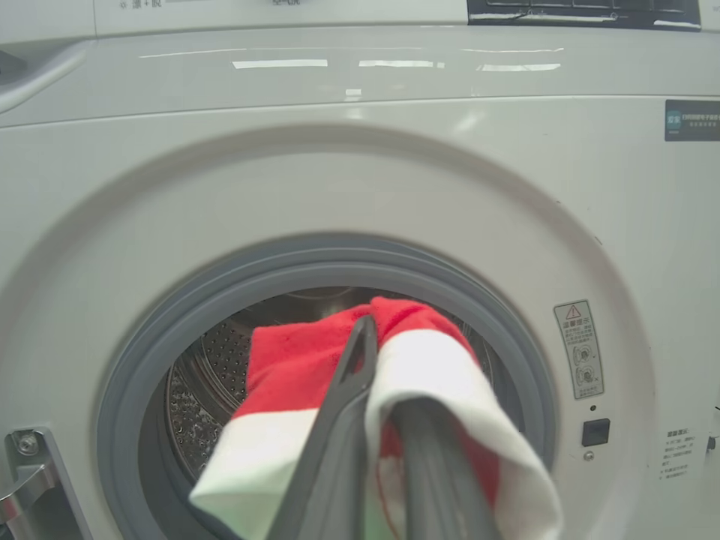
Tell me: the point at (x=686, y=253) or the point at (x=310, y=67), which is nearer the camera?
point at (x=310, y=67)

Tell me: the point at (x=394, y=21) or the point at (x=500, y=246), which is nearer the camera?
point at (x=394, y=21)

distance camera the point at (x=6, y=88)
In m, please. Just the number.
0.168

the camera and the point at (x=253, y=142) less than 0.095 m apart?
No

